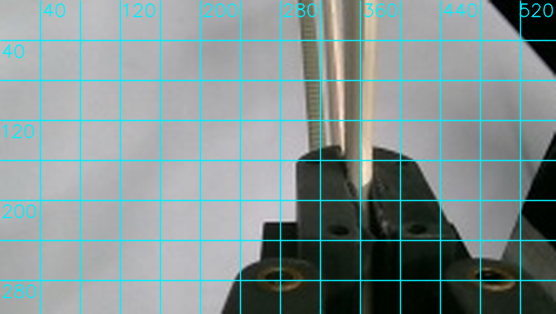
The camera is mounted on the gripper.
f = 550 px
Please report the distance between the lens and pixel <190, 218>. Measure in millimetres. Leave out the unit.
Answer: 238
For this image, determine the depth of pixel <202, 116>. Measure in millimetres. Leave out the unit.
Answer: 270
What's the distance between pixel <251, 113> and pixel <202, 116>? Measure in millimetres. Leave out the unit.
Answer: 29
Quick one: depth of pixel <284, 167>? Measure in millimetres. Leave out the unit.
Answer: 284
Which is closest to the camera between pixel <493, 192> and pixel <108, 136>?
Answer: pixel <108, 136>
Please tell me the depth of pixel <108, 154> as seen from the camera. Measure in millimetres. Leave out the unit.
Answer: 232
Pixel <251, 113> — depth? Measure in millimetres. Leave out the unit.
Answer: 289
